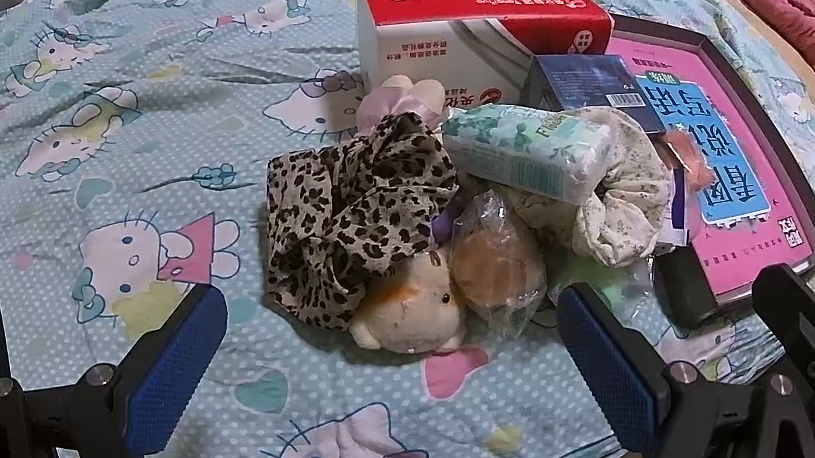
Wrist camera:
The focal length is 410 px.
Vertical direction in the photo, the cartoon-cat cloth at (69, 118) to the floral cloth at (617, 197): down.
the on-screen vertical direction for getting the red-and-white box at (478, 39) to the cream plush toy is down
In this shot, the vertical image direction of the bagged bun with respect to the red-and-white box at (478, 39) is down.
